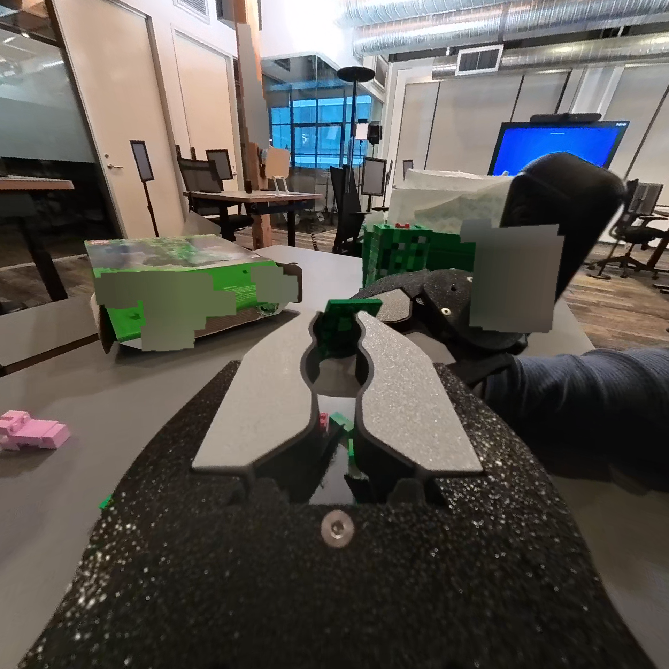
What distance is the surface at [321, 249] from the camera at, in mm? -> 3594
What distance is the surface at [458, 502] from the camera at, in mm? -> 57
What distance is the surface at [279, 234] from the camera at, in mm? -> 4433
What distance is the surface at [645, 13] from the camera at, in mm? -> 3088
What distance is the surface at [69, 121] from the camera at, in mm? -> 2790
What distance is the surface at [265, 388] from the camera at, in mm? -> 84
